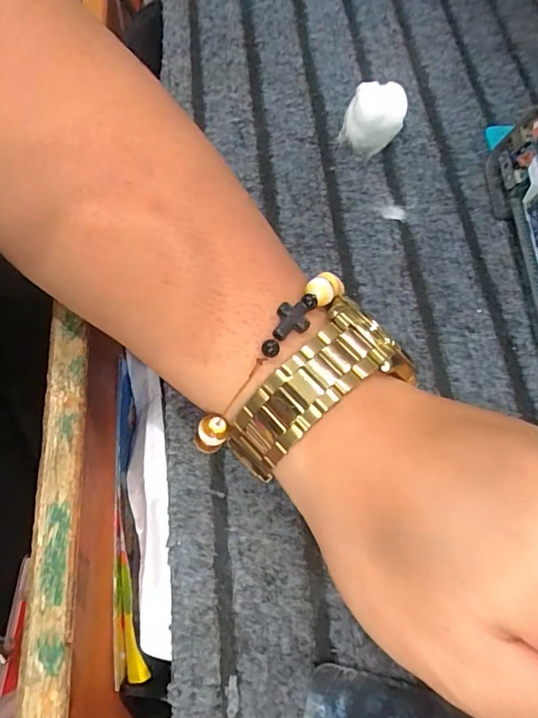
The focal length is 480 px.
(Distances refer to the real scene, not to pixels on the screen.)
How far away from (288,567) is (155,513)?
88 mm

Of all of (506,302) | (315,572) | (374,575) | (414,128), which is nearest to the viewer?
(374,575)

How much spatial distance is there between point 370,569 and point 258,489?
0.244 ft

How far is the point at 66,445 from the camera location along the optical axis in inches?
7.93

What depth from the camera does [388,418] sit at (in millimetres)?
143

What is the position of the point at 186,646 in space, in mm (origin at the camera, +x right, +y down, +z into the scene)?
(-30, 104, 172)

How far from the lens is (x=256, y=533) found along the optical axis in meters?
0.190

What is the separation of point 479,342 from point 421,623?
14.8 cm

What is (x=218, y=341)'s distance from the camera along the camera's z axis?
0.505 ft

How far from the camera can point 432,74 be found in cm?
30.3

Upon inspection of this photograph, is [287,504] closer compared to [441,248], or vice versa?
[287,504]

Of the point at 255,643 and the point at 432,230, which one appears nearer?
the point at 255,643

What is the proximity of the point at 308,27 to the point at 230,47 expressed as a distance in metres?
0.059

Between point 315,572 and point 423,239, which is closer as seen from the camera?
point 315,572

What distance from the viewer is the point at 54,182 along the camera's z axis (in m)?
0.167

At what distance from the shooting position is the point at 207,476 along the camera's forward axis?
19.7cm

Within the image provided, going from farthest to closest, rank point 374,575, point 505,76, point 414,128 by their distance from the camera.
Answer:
point 505,76, point 414,128, point 374,575

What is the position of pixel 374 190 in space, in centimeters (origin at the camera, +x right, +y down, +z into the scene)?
(5.8, -9.3, 26.3)

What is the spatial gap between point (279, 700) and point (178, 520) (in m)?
0.072

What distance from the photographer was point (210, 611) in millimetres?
178

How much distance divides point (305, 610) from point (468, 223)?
211 mm

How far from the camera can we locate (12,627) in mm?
282

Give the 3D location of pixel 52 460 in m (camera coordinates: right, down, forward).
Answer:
(-0.090, 0.042, 0.199)
